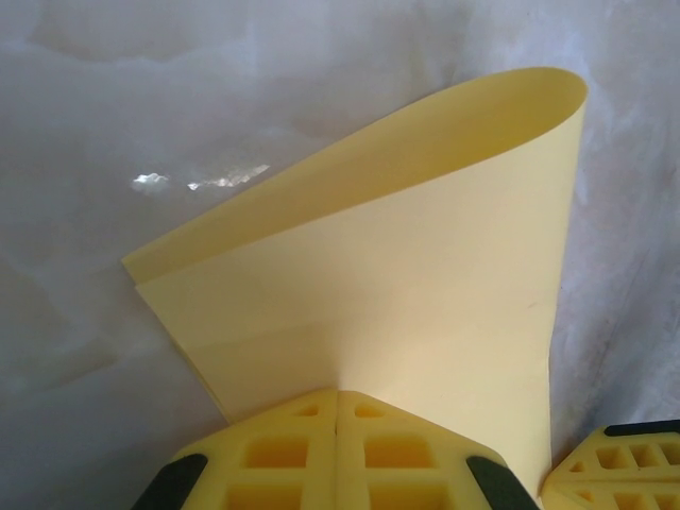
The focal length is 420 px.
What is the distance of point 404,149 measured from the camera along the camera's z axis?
8.4 centimetres

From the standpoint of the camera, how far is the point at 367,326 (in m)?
0.090

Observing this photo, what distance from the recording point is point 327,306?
82 millimetres

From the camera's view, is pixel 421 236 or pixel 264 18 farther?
pixel 421 236

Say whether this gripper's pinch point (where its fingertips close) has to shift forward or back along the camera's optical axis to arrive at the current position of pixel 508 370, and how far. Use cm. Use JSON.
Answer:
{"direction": "forward", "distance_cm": 4.0}

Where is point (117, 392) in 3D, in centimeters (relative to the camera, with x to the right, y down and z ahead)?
(-3.4, 2.1, 6.5)

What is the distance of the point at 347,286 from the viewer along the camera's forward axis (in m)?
0.084

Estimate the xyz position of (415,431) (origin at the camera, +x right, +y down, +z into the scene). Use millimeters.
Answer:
(14, 30, 71)

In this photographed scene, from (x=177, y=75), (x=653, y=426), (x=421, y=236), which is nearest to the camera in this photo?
(x=177, y=75)

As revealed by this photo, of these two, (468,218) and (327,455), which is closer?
(327,455)

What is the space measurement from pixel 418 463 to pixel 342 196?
4.9cm

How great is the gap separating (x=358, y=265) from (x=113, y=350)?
0.149ft

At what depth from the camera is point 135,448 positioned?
0.069m

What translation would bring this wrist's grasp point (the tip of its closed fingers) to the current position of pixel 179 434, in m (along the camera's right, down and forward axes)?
(-0.028, -0.003, -0.021)

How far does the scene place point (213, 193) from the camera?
67mm

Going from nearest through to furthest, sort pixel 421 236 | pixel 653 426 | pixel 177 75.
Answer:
pixel 177 75 < pixel 421 236 < pixel 653 426

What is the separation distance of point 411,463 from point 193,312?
4.5 centimetres

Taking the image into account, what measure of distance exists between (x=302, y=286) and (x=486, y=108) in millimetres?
59

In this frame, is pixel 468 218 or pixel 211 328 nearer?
pixel 211 328

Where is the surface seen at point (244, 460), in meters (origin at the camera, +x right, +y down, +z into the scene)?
(-0.014, 0.032, 0.067)

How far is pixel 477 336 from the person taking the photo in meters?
0.117

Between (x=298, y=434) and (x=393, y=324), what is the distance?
35 millimetres

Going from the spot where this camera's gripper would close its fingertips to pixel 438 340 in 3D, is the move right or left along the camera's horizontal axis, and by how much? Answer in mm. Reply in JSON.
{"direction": "right", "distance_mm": 26}

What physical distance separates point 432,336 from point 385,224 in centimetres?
3.6

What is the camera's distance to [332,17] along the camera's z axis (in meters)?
0.073

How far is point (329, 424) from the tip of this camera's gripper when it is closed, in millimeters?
21

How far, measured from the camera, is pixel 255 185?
2.81 inches
